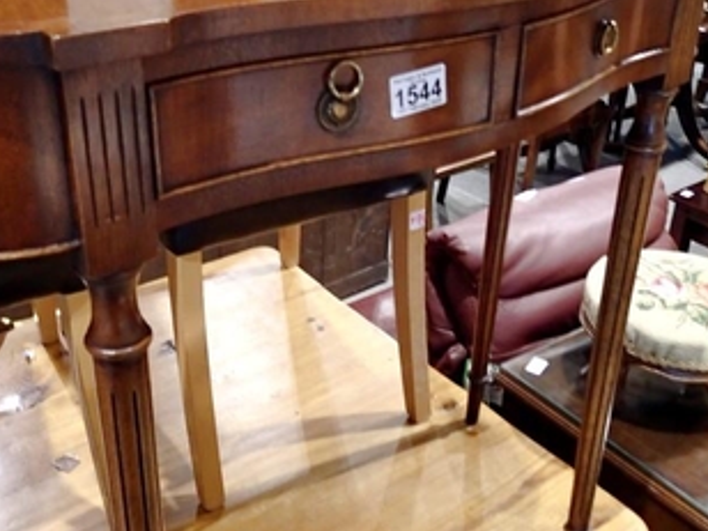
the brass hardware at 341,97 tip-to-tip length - 58 mm
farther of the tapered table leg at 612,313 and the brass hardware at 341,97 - the tapered table leg
